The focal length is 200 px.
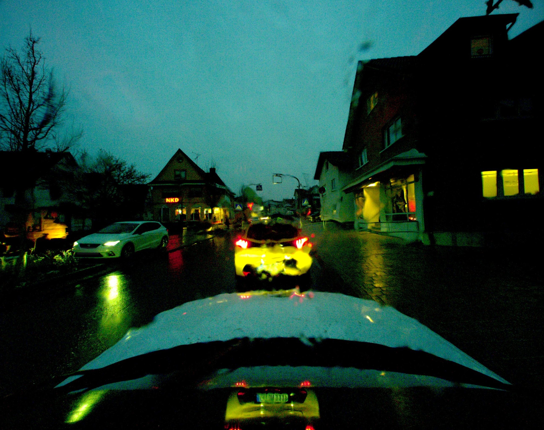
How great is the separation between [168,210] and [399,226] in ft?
111

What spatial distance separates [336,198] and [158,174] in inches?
1137

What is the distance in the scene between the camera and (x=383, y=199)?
1141 cm

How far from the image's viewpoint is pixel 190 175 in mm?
34553

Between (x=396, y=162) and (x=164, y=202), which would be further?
(x=164, y=202)

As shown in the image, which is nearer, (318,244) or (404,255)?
(404,255)

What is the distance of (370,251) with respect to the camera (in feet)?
24.6

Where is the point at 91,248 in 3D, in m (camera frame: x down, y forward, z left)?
(1.20, 7.14, 6.47)

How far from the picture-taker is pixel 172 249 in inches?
396

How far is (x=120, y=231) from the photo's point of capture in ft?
29.5

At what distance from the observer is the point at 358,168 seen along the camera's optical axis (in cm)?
1583

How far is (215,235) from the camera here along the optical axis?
16.9 m

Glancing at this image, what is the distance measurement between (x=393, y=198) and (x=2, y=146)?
15072 mm

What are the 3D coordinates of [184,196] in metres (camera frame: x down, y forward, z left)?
(-2.92, 34.38, 15.36)

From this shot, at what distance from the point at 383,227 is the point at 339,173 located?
11.0 metres

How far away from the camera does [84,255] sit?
7.09 metres

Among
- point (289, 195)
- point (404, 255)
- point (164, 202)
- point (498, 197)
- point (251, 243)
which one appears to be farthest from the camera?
point (164, 202)

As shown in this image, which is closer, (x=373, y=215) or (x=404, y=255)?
(x=404, y=255)

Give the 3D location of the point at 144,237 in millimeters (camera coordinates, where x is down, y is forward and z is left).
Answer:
(1035, 8829, 5684)

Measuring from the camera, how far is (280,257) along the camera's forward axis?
4355mm

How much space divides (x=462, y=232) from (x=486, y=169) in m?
2.75

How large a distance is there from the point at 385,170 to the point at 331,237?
4576mm

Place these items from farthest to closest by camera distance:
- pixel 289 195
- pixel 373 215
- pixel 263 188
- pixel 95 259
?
pixel 263 188, pixel 289 195, pixel 373 215, pixel 95 259
